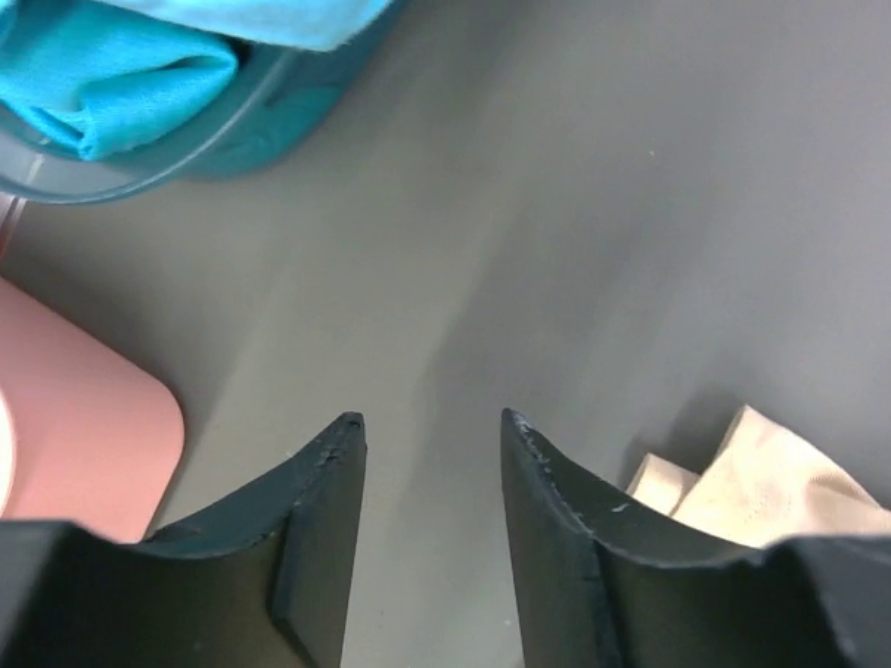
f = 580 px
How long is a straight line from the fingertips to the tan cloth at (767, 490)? About 9.7 cm.
